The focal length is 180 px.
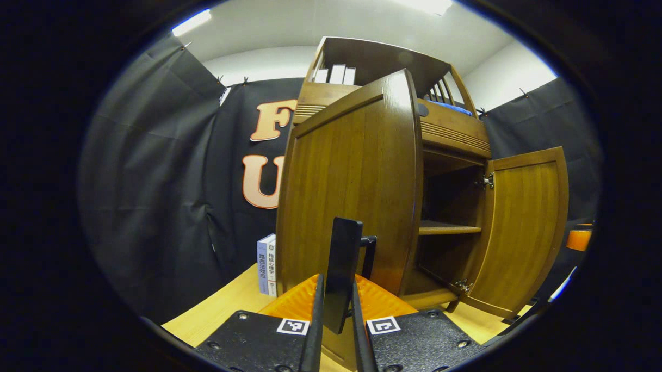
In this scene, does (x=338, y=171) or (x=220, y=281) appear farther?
(x=220, y=281)

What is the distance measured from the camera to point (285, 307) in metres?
0.077

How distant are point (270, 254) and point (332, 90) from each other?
26.2 centimetres

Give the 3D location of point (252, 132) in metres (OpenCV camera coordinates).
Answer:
(-0.219, -0.168, 0.431)

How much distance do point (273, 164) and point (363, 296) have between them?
398mm

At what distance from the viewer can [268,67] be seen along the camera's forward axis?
1.568ft

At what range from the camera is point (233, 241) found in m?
0.403

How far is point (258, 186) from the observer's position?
0.421m

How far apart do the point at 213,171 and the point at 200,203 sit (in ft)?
0.353

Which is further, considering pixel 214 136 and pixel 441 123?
pixel 214 136

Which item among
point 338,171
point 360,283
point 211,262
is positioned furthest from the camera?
point 211,262

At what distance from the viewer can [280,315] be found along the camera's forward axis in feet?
0.218

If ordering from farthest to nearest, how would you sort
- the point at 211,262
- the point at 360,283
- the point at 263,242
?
the point at 211,262 → the point at 263,242 → the point at 360,283

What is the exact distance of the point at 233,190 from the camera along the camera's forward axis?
42.2 centimetres

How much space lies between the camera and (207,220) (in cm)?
37.6

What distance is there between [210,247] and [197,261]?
0.069m

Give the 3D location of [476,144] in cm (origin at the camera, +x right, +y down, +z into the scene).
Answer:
(20.4, -6.9, 17.5)

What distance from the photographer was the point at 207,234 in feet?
1.205

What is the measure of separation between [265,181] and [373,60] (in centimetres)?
41.4

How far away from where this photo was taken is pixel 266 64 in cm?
48.0

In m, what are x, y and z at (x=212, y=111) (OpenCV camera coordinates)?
(-0.377, -0.270, 0.408)

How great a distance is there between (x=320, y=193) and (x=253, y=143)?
1.188ft

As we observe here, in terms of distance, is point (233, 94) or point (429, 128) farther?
point (233, 94)
